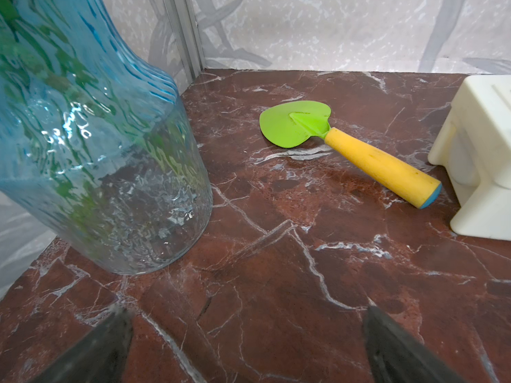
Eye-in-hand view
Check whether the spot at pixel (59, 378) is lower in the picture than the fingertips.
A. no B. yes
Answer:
B. yes
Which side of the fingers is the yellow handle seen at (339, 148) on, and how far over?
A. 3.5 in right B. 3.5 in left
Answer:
A. 3.5 in right
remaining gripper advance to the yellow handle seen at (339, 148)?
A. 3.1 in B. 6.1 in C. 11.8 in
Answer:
B. 6.1 in
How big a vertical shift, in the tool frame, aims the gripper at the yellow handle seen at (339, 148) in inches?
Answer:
0.8 in up.
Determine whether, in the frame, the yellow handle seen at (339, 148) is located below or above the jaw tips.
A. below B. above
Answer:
B. above
